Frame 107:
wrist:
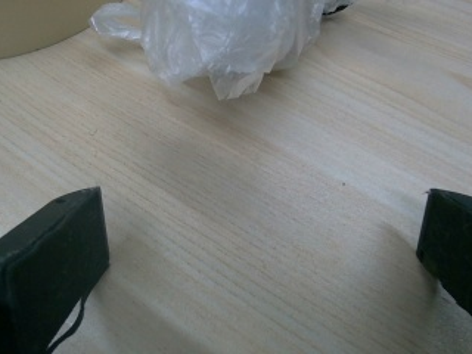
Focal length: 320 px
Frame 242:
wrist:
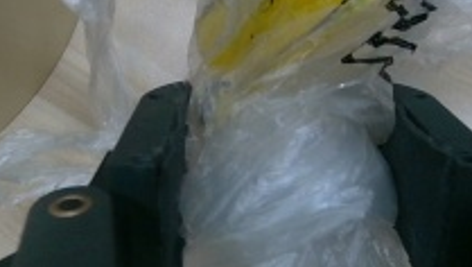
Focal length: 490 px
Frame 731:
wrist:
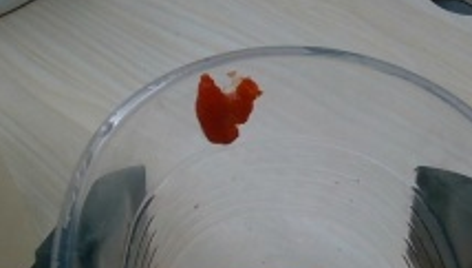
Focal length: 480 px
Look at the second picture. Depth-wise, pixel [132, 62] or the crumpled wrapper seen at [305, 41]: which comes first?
The crumpled wrapper seen at [305, 41]

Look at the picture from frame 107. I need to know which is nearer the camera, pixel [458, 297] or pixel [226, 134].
Pixel [458, 297]

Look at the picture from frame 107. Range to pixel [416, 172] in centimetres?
11.1 centimeters

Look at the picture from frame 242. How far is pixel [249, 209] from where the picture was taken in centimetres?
8.1 centimeters

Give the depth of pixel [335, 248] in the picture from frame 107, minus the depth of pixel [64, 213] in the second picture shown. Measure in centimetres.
3.2 centimeters

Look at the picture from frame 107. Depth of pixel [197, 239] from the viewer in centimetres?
10.0 centimeters

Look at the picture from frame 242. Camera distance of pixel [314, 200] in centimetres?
8.2 centimeters

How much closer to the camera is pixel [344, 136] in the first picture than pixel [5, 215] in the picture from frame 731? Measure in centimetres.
5.6 centimeters

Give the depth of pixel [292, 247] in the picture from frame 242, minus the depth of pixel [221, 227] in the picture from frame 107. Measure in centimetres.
-2.2 centimeters

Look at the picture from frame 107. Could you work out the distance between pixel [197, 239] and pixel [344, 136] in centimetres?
6.5 centimeters

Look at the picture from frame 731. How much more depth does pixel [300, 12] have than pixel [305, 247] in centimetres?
18.5 centimeters

